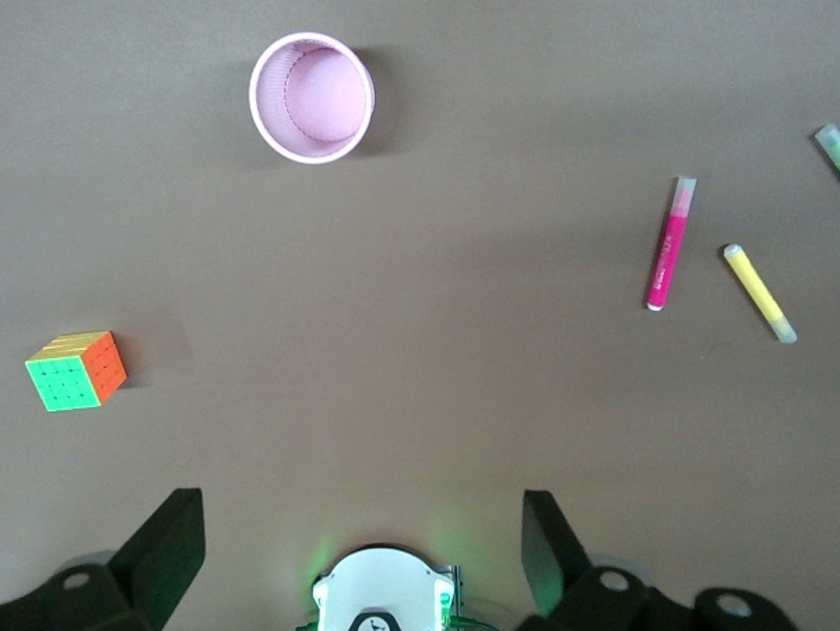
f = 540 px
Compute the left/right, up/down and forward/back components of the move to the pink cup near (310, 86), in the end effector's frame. left by 6.5 centimetres / up by 23.8 centimetres / forward by 32.9 centimetres
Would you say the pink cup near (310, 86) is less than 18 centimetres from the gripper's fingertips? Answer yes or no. no
